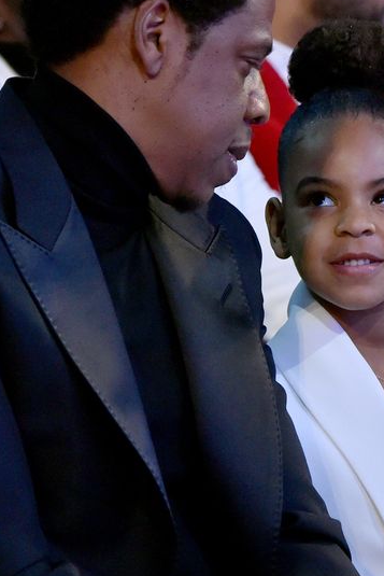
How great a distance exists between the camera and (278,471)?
3.64m

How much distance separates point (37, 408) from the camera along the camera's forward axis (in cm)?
329

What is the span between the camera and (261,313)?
154 inches

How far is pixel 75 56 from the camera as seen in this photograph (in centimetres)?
370

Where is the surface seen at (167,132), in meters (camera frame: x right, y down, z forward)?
(-0.03, -0.19, 3.68)

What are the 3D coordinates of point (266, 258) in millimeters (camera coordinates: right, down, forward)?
(131, -51, 5328)

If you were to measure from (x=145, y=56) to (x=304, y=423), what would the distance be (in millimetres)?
749

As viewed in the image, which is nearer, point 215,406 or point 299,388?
point 215,406

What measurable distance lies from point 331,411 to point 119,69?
0.74 metres

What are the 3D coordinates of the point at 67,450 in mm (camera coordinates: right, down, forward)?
(-137, 179, 3314)

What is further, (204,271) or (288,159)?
(288,159)

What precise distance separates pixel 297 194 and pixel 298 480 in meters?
0.68

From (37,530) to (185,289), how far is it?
1.85 ft

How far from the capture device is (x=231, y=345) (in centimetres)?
369

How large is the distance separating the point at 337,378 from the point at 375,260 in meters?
0.18

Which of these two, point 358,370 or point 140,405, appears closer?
point 140,405

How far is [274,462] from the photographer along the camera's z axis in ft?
11.9

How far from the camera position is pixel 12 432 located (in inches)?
127

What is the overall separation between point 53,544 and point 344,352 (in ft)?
3.39

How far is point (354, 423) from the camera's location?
13.7 feet

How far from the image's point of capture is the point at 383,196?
4355mm
